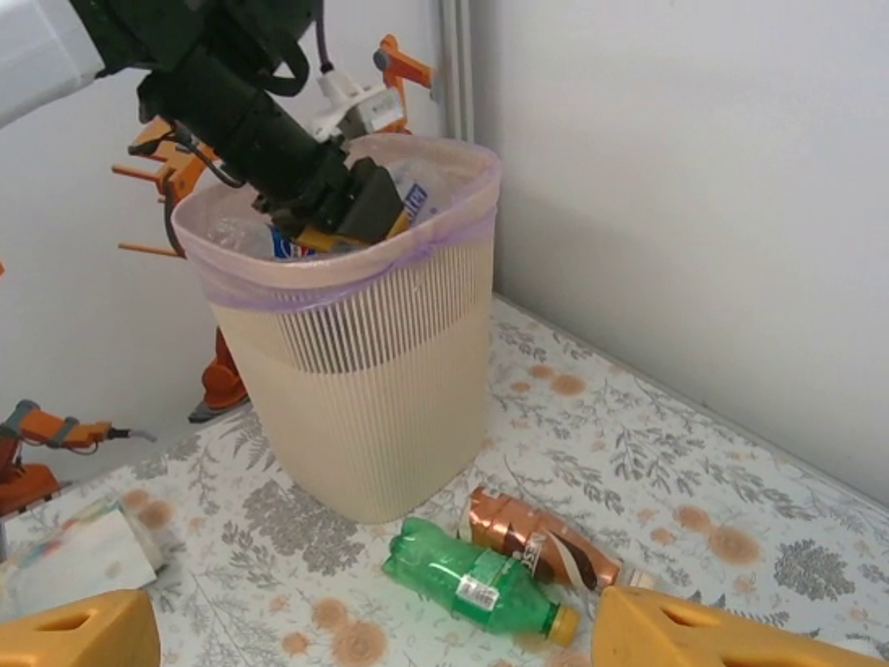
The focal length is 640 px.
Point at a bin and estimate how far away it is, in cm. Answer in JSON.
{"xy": [370, 374], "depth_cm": 51.7}
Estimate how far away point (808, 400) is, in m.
0.638
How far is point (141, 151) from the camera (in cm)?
68.3
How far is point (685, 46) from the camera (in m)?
0.605
